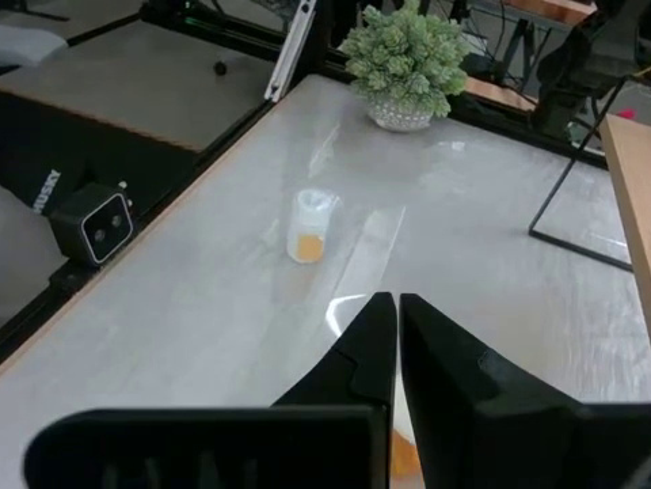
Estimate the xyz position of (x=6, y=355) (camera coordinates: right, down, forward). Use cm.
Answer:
(-20.3, 7.1, 29.7)

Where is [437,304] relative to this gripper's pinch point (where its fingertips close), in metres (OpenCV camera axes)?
(0.077, 0.034, 0.266)

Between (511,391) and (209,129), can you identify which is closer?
(511,391)

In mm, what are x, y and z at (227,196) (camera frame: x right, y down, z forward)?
(-95, -47, 439)

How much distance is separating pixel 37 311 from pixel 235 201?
0.598 feet

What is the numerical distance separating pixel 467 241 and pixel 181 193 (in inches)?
11.33

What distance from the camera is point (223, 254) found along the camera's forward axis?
384mm

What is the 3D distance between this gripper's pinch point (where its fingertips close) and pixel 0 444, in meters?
0.267

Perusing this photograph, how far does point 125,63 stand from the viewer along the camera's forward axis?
2551 mm

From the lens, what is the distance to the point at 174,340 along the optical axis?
0.320 m

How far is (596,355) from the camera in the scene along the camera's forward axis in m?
0.356

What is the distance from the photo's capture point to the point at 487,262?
0.421 meters

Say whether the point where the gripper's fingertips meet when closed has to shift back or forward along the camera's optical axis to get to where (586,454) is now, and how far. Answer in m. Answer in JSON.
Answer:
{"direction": "back", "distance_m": 0.074}

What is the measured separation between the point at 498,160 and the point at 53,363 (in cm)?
52.2

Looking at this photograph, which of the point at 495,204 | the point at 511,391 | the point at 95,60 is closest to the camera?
the point at 511,391

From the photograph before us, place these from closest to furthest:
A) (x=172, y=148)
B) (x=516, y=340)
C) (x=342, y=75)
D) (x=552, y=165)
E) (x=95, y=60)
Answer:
(x=516, y=340), (x=552, y=165), (x=342, y=75), (x=172, y=148), (x=95, y=60)

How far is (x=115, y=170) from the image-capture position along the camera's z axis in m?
1.875

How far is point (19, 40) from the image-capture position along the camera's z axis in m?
0.753

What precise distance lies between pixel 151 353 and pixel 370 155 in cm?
33.4

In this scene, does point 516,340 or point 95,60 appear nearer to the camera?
point 516,340

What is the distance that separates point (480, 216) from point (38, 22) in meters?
3.248

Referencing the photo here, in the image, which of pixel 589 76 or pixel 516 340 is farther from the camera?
pixel 589 76

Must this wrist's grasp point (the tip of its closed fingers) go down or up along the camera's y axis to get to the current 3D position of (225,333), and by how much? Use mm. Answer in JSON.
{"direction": "down", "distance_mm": 47}

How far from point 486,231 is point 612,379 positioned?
182mm

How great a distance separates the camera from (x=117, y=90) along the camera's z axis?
91.64 inches

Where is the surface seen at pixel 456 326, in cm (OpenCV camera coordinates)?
(2.6, 1.6, 8.3)

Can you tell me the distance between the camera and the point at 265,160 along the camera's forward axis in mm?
489
